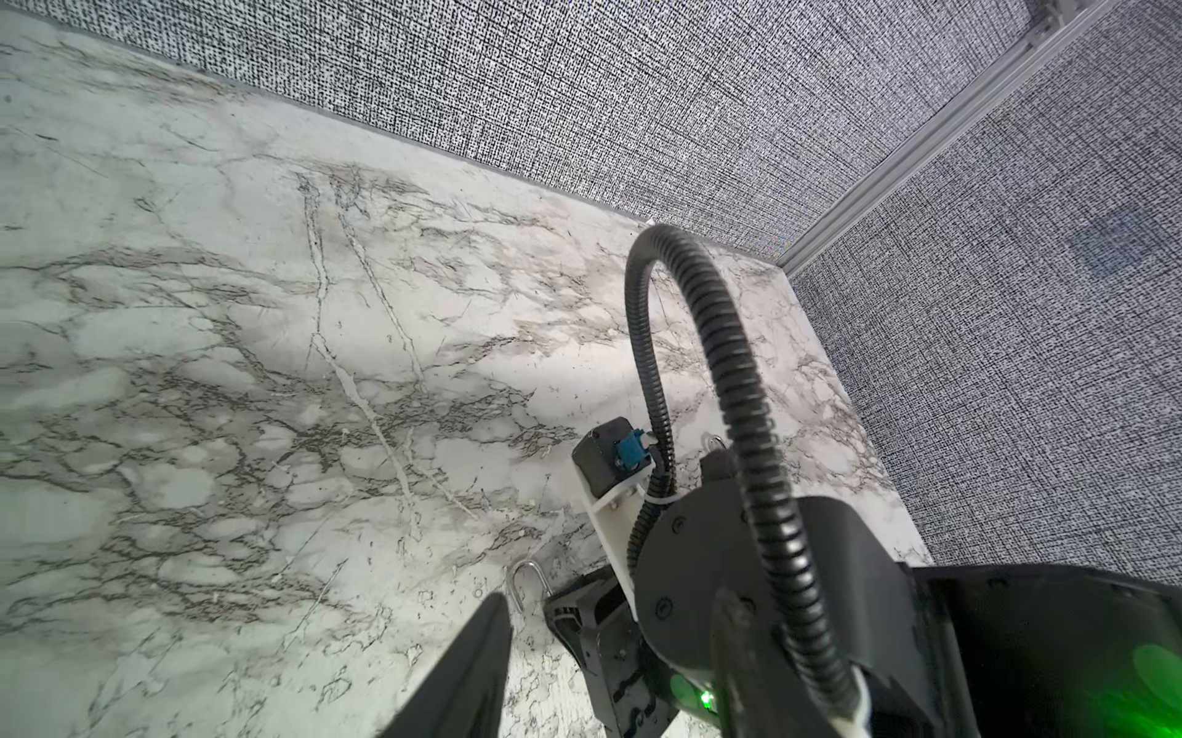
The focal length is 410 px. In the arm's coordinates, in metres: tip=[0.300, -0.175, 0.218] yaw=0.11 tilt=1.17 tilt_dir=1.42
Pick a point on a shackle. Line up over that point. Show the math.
Shackle: pixel (528, 585)
Spot straight below the gripper: (415, 668)
Error right in the picture ≈ 0.065 m
Error up in the picture ≈ 0.048 m
Picture right, in the arm's axes = (cos(yaw), sin(yaw)) = (cos(0.11), sin(0.11)) = (0.994, 0.110)
Picture up, in the arm's axes = (-sin(yaw), cos(yaw)) = (-0.110, 0.994)
Move = error right * picture right + error up * picture up = 0.065 * (0.994, 0.110) + 0.048 * (-0.110, 0.994) = (0.059, 0.055) m
Target = tip + move = (0.300, -0.175) + (0.059, 0.055) = (0.359, -0.120) m
Distance to move = sqrt(0.059^2 + 0.055^2) = 0.081 m
Lined up already (within 0.02 m)? 0.081 >= 0.02, so no
